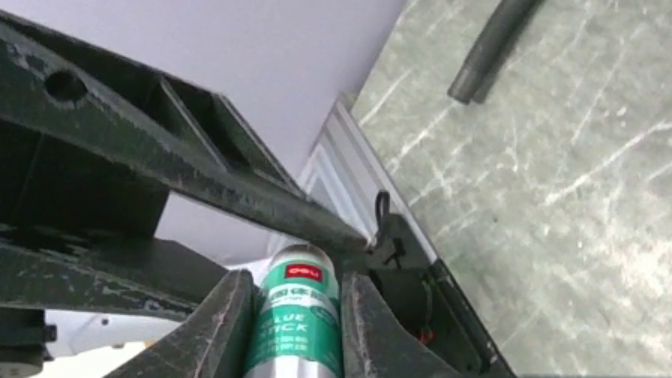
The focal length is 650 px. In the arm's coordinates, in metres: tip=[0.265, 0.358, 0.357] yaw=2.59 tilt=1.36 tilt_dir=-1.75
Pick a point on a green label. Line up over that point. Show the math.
Green label: pixel (297, 321)
Where the gripper would land: (304, 284)
Gap right in the image ≈ 0.018 m
Gap up in the image ≈ -0.011 m
Image right, in the arm's axes = (cos(yaw), sin(yaw)) = (cos(2.59), sin(2.59)) = (-0.852, 0.524)
Image up, in the arm's axes = (-sin(yaw), cos(yaw)) = (-0.524, -0.852)
Move = gap right × image right + gap up × image up = 0.018 × (-0.852, 0.524) + (-0.011) × (-0.524, -0.852) = (-0.010, 0.019) m
Goal = tip + move = (0.265, 0.358) + (-0.010, 0.019) = (0.255, 0.377) m
Length of the move = √((-0.010)² + 0.019²) = 0.021 m
Already lined up (within 0.02 m)? 0.021 ≥ 0.02, so no
